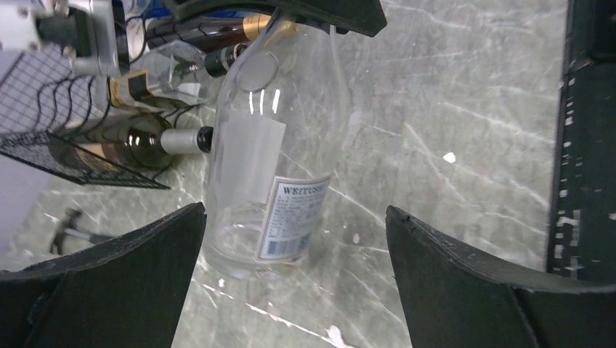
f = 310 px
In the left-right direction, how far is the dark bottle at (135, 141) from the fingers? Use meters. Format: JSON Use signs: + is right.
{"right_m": -0.195}
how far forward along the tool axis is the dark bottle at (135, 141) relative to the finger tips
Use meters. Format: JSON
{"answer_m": 0.177}
